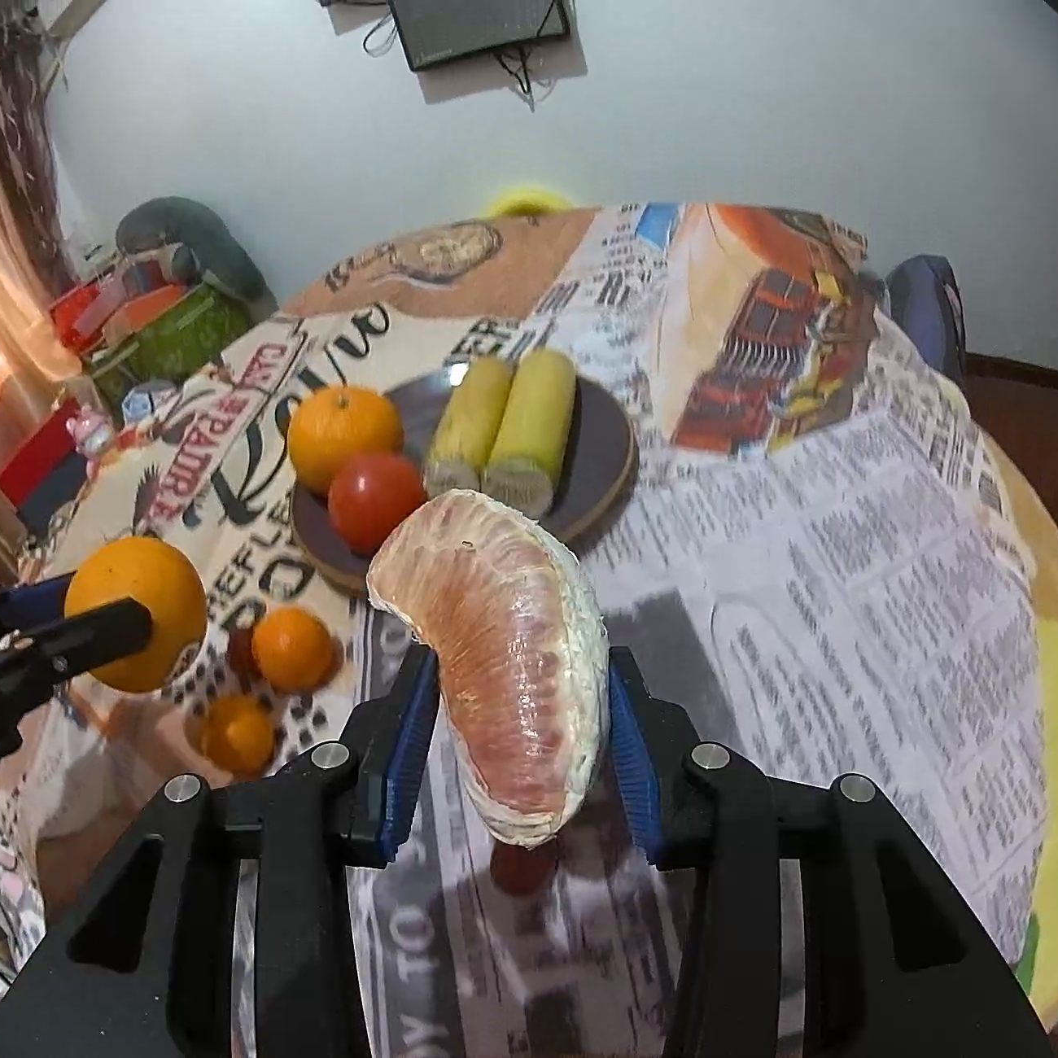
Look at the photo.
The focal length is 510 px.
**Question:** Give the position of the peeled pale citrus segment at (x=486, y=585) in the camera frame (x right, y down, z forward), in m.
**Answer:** -0.006, 0.010, 0.112

